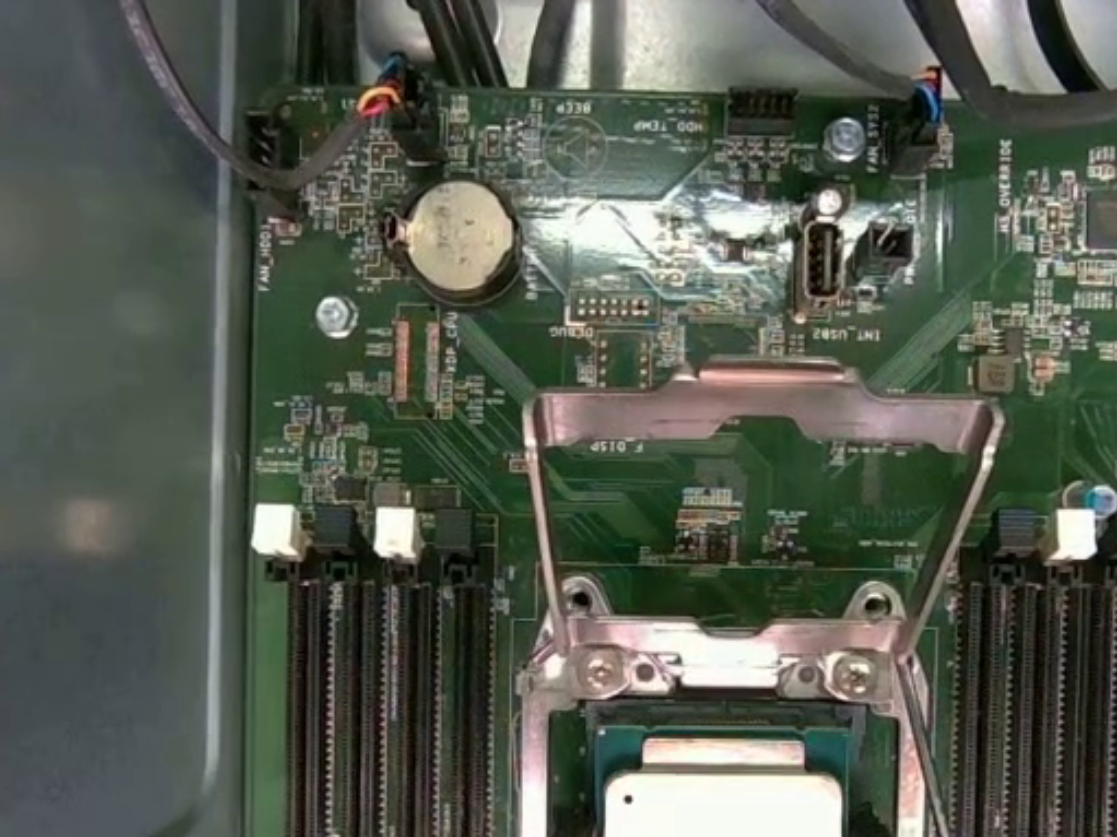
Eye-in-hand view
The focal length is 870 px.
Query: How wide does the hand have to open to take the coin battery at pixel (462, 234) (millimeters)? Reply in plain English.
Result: For the coin battery at pixel (462, 234), the width is 24 mm.
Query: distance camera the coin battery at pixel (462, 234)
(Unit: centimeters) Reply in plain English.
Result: The z-distance from the camera to the coin battery at pixel (462, 234) is 15.6 cm.
